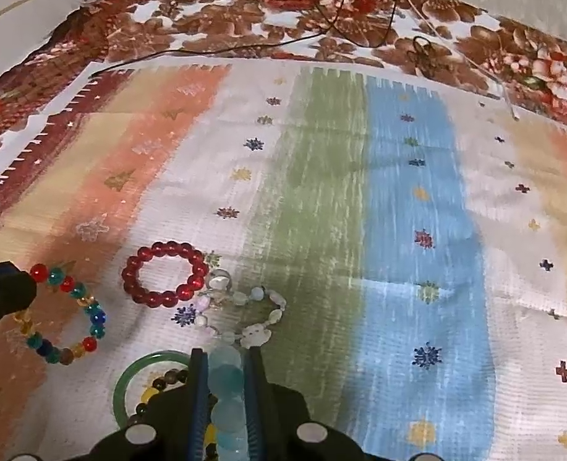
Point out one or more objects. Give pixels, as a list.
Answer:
- pale blue bead bracelet (231,414)
- green bangle (132,383)

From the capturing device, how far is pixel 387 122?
491 millimetres

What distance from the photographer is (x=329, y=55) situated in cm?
63.8

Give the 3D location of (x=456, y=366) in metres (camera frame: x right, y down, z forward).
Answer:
(0.136, 0.098, 0.256)

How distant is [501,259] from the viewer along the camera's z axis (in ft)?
1.076

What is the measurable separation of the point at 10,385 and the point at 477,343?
0.375m

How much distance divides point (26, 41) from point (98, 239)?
845 millimetres

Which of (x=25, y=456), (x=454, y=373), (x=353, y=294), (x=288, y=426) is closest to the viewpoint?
(x=25, y=456)

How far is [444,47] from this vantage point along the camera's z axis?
0.693 metres

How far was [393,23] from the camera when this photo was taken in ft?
2.436

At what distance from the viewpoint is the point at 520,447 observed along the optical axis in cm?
20.8

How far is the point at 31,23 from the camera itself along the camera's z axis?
77.1 centimetres

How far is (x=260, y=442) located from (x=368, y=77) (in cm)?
60.5

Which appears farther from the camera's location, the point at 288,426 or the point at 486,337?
the point at 486,337

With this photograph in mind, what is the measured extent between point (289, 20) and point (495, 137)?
0.503 meters

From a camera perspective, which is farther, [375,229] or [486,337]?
[375,229]

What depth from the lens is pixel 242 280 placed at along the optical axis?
31.2 cm

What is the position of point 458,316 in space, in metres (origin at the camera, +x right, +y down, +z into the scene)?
(0.147, 0.067, 0.286)
